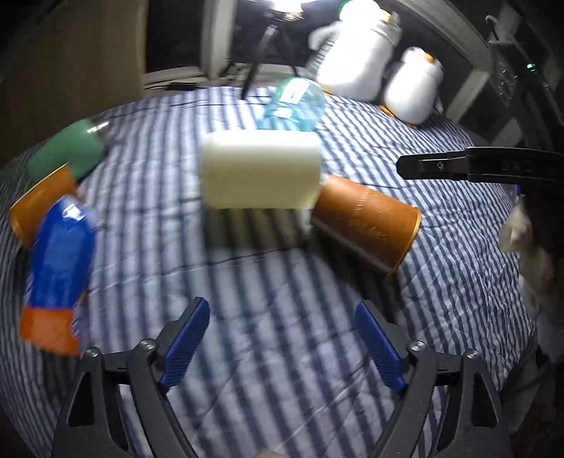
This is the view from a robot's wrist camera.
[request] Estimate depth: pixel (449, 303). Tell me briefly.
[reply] Close to 20.6 centimetres.
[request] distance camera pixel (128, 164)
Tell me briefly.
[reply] Looks like 20.7 centimetres.
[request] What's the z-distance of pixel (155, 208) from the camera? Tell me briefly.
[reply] Maybe 18.9 centimetres.
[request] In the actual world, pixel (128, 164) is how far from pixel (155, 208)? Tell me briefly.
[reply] ~9.2 centimetres
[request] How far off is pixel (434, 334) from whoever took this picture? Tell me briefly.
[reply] 18.3 centimetres from the camera.
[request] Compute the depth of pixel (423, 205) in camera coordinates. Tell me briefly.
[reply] About 27.1 centimetres.
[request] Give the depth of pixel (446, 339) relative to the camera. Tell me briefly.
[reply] 18.1 centimetres, roughly.
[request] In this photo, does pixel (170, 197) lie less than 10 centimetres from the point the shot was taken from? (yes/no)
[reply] no
